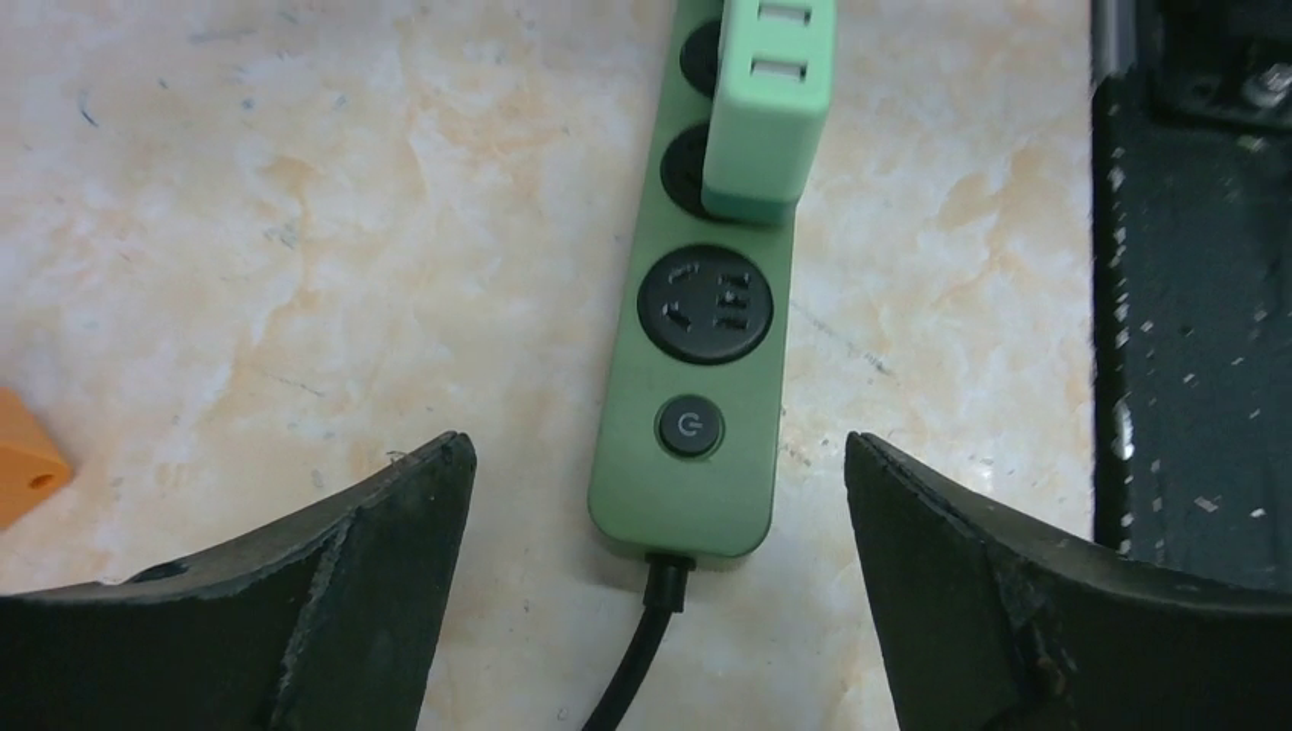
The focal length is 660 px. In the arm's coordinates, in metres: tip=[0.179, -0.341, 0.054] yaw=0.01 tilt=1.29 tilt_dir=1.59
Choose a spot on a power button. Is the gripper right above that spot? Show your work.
Power button: pixel (689, 428)
Going straight down, the gripper lands at: (659, 467)
Error right in the image ≈ 0.007 m
Error up in the image ≈ 0.009 m
Image right, in the arm's axes = (cos(yaw), sin(yaw)) = (cos(0.01), sin(0.01)) = (1.000, 0.010)
Image up, in the arm's axes = (-sin(yaw), cos(yaw)) = (-0.010, 1.000)
Move = error right × image right + error up × image up = 0.007 × (1.000, 0.010) + 0.009 × (-0.010, 1.000) = (0.007, 0.009) m
Target = tip + move = (0.179, -0.341) + (0.007, 0.009) = (0.186, -0.332) m
Distance to move = √(0.007² + 0.009²) = 0.011 m
Lined up (within 0.02 m)? 0.011 < 0.02, so yes
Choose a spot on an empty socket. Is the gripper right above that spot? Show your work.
Empty socket: pixel (706, 305)
Going straight down, the gripper lands at: (659, 467)
Error right in the image ≈ 0.012 m
Error up in the image ≈ 0.043 m
Image right, in the arm's axes = (cos(yaw), sin(yaw)) = (cos(0.01), sin(0.01)) = (1.000, 0.010)
Image up, in the arm's axes = (-sin(yaw), cos(yaw)) = (-0.010, 1.000)
Move = error right × image right + error up × image up = 0.012 × (1.000, 0.010) + 0.043 × (-0.010, 1.000) = (0.012, 0.043) m
Target = tip + move = (0.179, -0.341) + (0.012, 0.043) = (0.191, -0.298) m
Distance to move = √(0.012² + 0.043²) = 0.045 m
Lined up (within 0.02 m)? 0.045 ≥ 0.02, so no
